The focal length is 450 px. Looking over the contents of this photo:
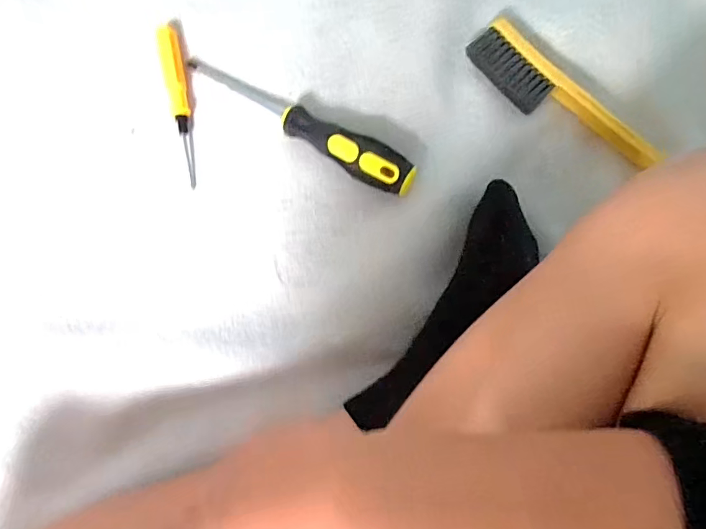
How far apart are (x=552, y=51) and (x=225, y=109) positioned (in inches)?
9.96

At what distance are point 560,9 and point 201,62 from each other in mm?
276

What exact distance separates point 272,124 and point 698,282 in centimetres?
29.6

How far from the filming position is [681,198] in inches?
7.43

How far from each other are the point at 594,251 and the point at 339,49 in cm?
24.8

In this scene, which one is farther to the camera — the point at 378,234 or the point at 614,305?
the point at 378,234

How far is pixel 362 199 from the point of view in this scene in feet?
1.134

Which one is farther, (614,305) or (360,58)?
(360,58)

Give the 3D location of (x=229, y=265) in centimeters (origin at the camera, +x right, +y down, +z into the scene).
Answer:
(-9.9, 0.1, 36.2)

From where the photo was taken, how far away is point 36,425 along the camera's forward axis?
35.6cm

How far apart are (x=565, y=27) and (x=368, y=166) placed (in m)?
0.175

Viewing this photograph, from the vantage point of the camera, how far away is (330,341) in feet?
1.128

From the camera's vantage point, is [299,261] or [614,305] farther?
[299,261]

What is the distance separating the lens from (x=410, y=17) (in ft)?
1.116

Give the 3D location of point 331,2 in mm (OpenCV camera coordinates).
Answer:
(-17, -206, 354)

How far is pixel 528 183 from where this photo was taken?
0.334 metres

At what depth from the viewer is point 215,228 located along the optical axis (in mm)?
365

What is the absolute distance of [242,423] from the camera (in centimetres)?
34.0

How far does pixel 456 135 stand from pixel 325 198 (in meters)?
0.110

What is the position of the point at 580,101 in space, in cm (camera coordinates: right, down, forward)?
(15.8, -11.3, 31.2)

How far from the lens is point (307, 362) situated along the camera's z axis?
0.344 metres
